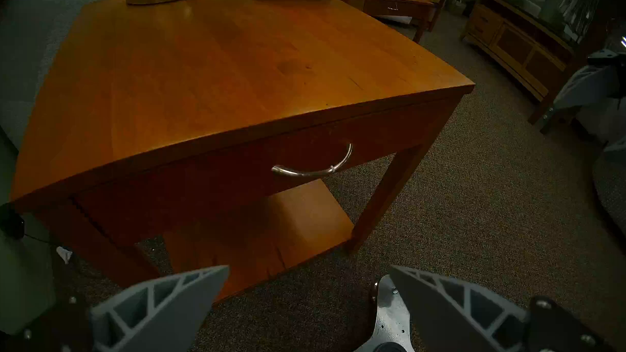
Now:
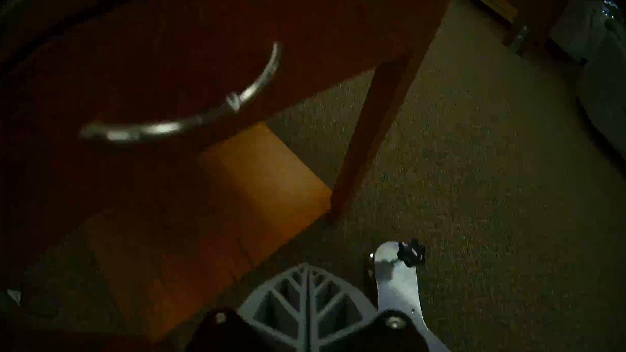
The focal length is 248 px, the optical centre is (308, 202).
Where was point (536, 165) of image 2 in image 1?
[536, 235]
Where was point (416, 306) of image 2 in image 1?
[406, 328]
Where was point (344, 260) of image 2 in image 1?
[353, 282]
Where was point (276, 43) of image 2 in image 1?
[351, 143]
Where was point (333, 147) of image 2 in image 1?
[360, 191]
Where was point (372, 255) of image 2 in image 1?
[377, 284]
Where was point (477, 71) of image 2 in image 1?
[498, 144]
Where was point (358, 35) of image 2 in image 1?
[389, 138]
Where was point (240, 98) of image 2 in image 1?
[336, 168]
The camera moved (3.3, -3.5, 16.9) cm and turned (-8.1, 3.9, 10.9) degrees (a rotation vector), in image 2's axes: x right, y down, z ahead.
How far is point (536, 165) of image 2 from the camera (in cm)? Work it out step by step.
In image 1: (536, 235)
Lens distortion: too large to triangulate
Estimated depth ≈ 91.7 cm
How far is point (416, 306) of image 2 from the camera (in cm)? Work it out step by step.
In image 1: (406, 328)
Lens distortion: small
Corrected for the turn = (406, 328) rotated by (8.1, -3.9, -10.9) degrees = (399, 267)
Shift in y = 267 - 306 = -39 px
Pixels from centre = 267 - 202 = 65 px
Depth = (focal length · move down - pixels from centre · move ahead) / shift = (248 · (-3.5) - 65 · 16.9) / (-39) = (-868 - 1098.5) / (-39) = -1966.5 / (-39) = 50.4 cm
